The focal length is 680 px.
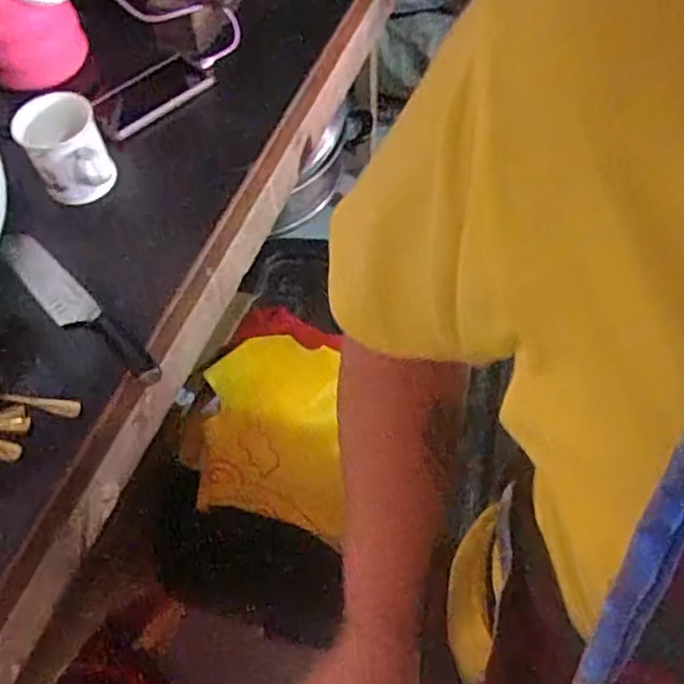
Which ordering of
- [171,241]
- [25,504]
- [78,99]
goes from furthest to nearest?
[171,241]
[78,99]
[25,504]

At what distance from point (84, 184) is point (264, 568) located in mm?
553

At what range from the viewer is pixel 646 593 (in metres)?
0.18

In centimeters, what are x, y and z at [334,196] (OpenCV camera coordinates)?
(-1.9, -33.5, 156.9)

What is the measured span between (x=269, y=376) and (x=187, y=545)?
10.37 inches

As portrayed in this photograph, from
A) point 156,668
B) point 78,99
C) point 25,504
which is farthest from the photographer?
point 156,668

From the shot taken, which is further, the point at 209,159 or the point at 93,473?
the point at 209,159

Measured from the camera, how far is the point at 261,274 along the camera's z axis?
1170 millimetres

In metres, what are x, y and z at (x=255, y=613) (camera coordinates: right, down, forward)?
(-0.120, 0.376, 0.939)

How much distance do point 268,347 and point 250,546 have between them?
0.28m

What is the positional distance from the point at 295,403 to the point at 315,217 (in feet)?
2.45

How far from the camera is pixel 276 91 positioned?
103.3cm

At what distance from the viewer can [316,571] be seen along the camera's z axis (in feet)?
3.13

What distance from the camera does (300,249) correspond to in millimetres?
1197

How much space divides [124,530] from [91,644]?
0.15m

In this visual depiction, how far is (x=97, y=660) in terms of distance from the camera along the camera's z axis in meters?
0.87

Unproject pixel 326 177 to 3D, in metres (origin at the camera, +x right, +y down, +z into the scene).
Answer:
(-0.033, -0.351, 1.457)

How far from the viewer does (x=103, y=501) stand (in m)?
0.73

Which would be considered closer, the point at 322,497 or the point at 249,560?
the point at 322,497

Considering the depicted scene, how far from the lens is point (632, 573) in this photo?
0.18 metres

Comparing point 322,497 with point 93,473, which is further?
point 322,497

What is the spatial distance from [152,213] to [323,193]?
50.6 centimetres

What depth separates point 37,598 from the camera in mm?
677
